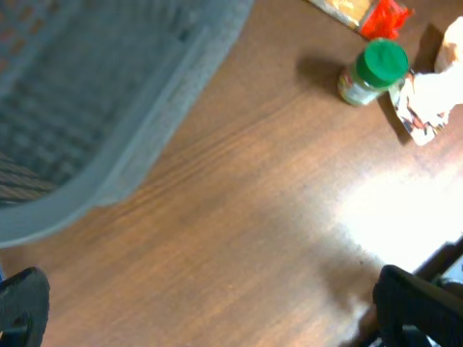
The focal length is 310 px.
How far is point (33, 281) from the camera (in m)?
0.086
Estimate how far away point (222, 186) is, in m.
0.450
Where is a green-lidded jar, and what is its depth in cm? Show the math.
Location: (380, 66)
Opposite edges: (357, 57), (388, 88)
Apparent span = sqrt((388 - 357)^2 + (88 - 57)^2) = 44 px
Real span: about 6.1 cm
Depth = focal length * real span / apparent span = 310 * 6.1 / 44 = 43.0 cm
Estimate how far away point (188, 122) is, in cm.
46.6
